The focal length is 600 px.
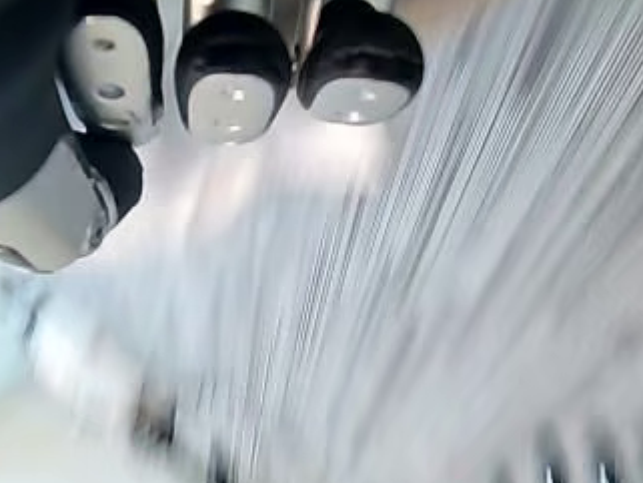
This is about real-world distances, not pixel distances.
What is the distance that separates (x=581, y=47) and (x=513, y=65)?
0.062 meters

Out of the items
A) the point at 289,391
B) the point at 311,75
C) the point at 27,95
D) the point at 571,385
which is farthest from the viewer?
the point at 289,391

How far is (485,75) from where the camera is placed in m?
0.680

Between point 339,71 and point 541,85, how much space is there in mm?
596

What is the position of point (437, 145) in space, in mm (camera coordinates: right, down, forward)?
(135, -117, 773)

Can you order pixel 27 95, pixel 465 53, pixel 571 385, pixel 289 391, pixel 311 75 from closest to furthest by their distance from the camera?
pixel 27 95, pixel 311 75, pixel 465 53, pixel 571 385, pixel 289 391

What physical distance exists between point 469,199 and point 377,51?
71.2cm

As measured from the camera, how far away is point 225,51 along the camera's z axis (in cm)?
10.7

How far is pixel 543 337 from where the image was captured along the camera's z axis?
34.49 inches

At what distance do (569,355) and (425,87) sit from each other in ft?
1.308

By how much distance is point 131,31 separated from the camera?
0.096 meters

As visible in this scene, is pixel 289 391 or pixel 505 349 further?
pixel 289 391

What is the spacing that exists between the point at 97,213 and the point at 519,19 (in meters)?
0.591

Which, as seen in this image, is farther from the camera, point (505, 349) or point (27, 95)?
point (505, 349)

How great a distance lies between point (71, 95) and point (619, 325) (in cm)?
78.9

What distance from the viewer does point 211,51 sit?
10.7 centimetres

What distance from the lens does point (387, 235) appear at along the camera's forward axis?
935mm

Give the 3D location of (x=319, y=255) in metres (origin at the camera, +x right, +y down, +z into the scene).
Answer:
(-0.006, 0.023, 1.069)

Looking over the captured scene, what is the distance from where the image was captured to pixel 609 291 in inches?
30.22

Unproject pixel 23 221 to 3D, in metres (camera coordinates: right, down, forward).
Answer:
(-0.056, -0.004, 0.106)

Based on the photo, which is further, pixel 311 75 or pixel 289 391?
pixel 289 391

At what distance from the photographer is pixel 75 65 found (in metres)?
0.097

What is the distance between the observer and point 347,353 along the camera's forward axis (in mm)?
1217
